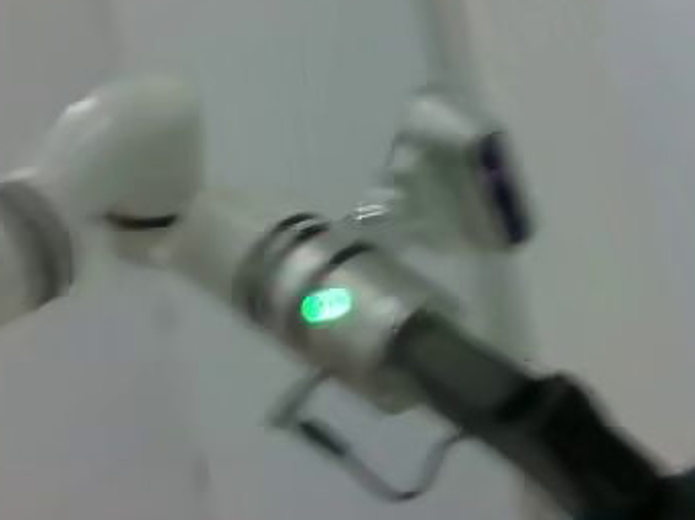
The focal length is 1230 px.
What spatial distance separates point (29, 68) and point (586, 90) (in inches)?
27.28

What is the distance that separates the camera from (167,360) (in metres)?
1.44

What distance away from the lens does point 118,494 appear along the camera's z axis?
56.13 inches

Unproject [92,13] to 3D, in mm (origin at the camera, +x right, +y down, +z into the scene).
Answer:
(-311, -302, 1530)

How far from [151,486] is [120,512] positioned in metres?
0.04

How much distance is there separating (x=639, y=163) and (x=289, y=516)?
57.7 cm

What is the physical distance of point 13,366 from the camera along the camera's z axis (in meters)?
1.45

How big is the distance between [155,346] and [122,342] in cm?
3.8

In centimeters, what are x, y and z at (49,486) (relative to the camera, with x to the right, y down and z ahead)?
(-33.9, 25.9, 142.9)

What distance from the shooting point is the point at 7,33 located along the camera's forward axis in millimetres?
1535

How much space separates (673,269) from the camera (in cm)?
112.9

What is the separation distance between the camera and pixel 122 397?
144.0 cm

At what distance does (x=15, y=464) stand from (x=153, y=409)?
16.6 cm

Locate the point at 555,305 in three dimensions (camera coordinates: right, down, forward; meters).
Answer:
(0.242, 0.053, 1.420)

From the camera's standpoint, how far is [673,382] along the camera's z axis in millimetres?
1179

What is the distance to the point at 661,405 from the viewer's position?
122.4cm

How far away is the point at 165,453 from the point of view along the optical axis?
4.693 feet
